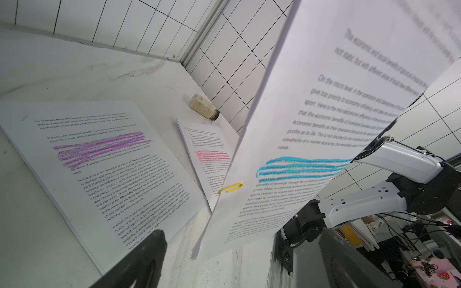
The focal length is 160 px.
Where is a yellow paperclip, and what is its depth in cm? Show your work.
Pixel: (231, 187)
Opposite edges: (217, 193), (243, 184)
Span in pixels = sqrt((243 - 217)**2 + (193 - 184)**2) = 28 px
Physical span ~ 2.1 cm
Depth = focal length * physical span / span in pixels = 160 * 2.1 / 28 = 12.0 cm
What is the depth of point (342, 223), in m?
0.455
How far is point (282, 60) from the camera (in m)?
0.074
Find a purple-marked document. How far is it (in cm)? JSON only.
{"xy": [100, 162], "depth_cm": 27.5}
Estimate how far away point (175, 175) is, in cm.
37.2
